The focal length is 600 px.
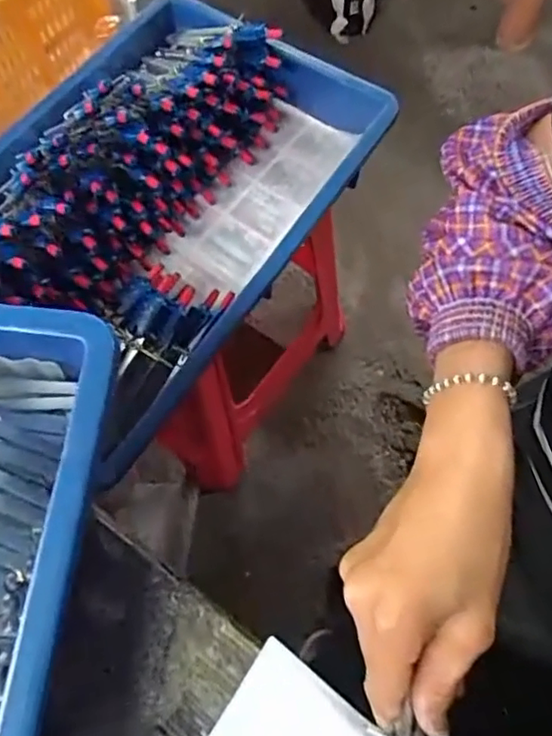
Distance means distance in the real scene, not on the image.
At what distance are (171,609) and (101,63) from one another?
491 mm

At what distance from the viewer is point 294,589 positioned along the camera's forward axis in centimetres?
92.2

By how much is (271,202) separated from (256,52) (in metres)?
0.145

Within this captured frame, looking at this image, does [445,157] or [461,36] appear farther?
[461,36]

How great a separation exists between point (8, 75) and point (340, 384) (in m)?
0.663

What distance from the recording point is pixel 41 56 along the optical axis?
2.282 feet

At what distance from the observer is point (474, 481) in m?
0.301

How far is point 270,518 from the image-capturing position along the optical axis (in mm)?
955

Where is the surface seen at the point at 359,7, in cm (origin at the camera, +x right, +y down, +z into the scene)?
(17.7, -76.8, 117.1)

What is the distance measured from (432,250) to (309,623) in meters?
0.680

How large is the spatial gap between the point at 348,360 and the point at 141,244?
53.2cm

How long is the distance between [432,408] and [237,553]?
0.655 metres

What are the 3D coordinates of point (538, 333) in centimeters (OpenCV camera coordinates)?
(15.5, -2.3, 36.1)

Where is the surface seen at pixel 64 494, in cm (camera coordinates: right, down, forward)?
(-9.3, 5.3, 27.1)

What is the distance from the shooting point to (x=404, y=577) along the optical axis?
28.7 centimetres

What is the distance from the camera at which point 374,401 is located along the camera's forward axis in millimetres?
1008

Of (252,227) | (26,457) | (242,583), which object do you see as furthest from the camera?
(242,583)

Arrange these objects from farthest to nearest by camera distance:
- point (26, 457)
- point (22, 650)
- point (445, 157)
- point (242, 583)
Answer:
1. point (242, 583)
2. point (445, 157)
3. point (26, 457)
4. point (22, 650)

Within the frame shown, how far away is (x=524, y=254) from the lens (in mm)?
338

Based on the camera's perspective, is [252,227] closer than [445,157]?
No

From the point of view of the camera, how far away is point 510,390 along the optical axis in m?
0.322

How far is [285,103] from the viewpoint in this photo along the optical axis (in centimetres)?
60.1

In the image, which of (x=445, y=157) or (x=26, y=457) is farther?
(x=445, y=157)
